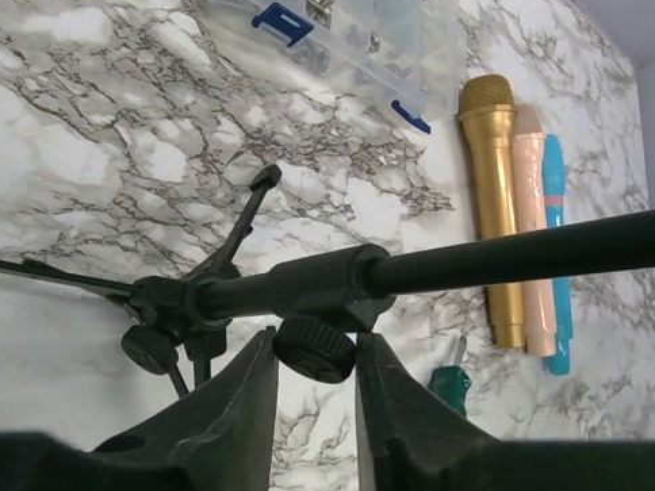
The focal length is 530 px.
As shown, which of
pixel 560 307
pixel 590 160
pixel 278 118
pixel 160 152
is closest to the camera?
pixel 160 152

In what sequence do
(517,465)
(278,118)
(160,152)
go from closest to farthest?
1. (517,465)
2. (160,152)
3. (278,118)

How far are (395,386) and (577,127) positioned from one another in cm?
66.7

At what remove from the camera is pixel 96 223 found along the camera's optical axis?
0.816ft

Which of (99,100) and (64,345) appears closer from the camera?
(64,345)

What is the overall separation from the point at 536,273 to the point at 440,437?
0.049m

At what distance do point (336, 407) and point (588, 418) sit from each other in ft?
1.291

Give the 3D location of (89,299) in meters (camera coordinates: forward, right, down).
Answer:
(0.241, -0.107, 0.025)

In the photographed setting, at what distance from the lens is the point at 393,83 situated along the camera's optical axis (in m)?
0.360

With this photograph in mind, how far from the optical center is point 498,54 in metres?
0.547

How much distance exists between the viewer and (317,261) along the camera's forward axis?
0.486 ft

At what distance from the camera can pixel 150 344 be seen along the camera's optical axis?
0.198 meters

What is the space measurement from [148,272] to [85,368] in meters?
0.053

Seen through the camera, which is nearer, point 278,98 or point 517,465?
point 517,465

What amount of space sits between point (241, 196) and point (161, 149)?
0.051 meters

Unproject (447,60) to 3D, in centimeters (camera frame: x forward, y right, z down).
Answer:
(44.9, 10.0, -15.4)

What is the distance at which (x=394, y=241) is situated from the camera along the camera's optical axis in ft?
1.284

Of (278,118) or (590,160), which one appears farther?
(590,160)

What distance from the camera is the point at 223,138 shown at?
30.4 centimetres

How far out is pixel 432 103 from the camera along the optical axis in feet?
1.284

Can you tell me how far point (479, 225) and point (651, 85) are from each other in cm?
63.4

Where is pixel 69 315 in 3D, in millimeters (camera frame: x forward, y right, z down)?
(234, -113, 31)

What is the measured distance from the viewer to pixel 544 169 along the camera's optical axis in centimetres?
49.9
